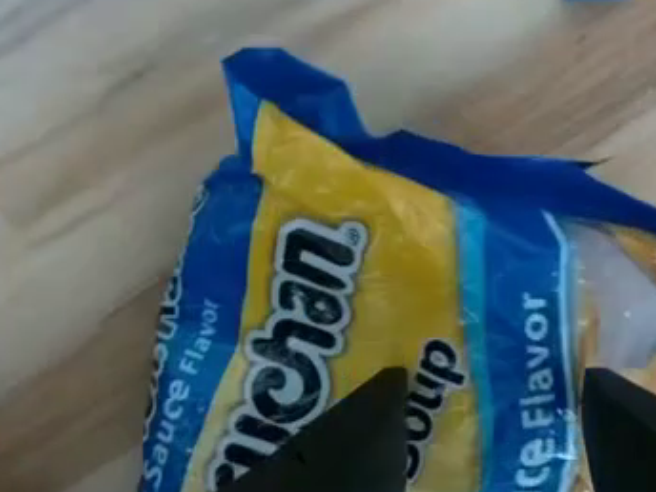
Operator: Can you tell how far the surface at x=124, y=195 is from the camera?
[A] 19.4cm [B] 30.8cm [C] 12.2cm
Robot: C
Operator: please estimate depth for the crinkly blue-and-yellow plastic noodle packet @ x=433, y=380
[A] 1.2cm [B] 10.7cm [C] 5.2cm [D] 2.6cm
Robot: B
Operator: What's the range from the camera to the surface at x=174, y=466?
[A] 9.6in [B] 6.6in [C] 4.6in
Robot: C
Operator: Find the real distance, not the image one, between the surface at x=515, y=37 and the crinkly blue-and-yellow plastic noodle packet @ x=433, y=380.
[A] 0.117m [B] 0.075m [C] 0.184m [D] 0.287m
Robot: B
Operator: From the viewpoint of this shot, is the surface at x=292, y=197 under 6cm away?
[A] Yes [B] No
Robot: B
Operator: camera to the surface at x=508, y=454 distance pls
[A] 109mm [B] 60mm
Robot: A
